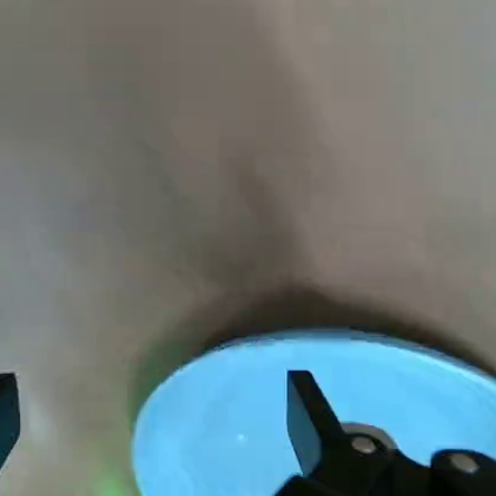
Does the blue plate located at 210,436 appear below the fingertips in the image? yes
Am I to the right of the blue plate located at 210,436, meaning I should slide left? no
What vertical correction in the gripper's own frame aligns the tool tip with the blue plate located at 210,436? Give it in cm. 6.4cm down
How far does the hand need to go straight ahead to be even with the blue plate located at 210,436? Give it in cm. 6.5cm
